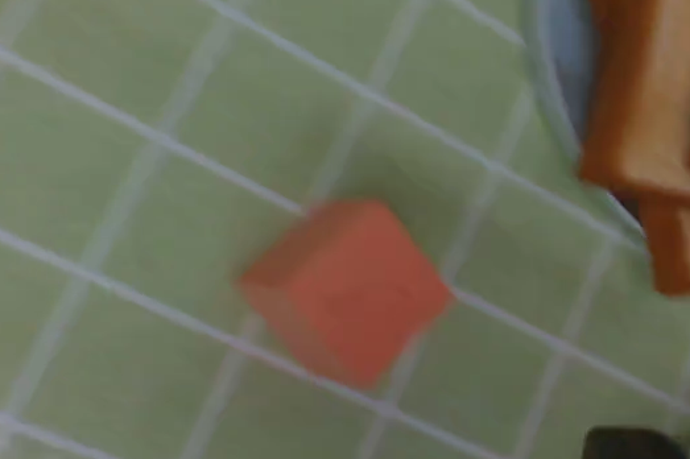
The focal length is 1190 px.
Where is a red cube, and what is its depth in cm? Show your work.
Pixel: (348, 290)
Opposite edges: (291, 227), (401, 351)
Size in pixels = sqrt((401 - 291)^2 + (351 - 227)^2) = 166 px
True size: about 4.5 cm
Distance from the camera = focal length * true size / size in pixels = 1190 * 4.5 / 166 = 32.3 cm
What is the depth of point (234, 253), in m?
0.320
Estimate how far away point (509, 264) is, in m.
0.357
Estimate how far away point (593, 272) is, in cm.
37.0
